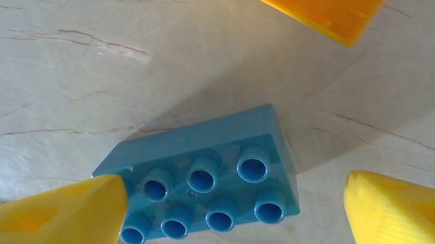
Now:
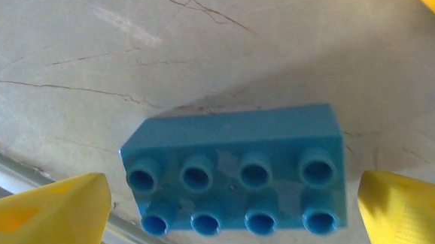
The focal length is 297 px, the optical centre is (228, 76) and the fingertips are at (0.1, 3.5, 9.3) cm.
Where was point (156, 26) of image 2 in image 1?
[73, 66]
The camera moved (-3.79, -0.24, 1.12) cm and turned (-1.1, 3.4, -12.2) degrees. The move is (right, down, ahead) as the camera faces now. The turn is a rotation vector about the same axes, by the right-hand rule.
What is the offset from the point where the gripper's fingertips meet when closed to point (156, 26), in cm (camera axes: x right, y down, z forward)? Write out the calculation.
In image 1: (73, 66)
Lens distortion: small
Without the rotation = (73, 66) rotated by (1.1, -3.4, 12.2) degrees = (56, 24)
Parallax in x = 56 − 156 = -100 px
Pixels from centre = 56 − 228 = -172 px
Depth = (focal length × move right − pixels from centre × move ahead) ÷ parallax = (297 × (-3.79) − (-172) × 1.12) ÷ (-100) = (-1125.63 − (-192.64)) ÷ (-100) = -932.99 ÷ (-100) = 9.3 cm
Right of the camera = (x − centre x) × depth ÷ focal length = (156 − 228) × 9.3 ÷ 297 = -2.3 cm
Down from the camera = (y − centre y) × depth ÷ focal length = (26 − 76) × 9.3 ÷ 297 = -1.6 cm
Offset = (right, down, depth) − fingertips = (-2.3, -1.6, 9.3) − (0.1, 3.5, 9.3) = (-2.4, -5.1, 0.0) cm
Between the fingers? no
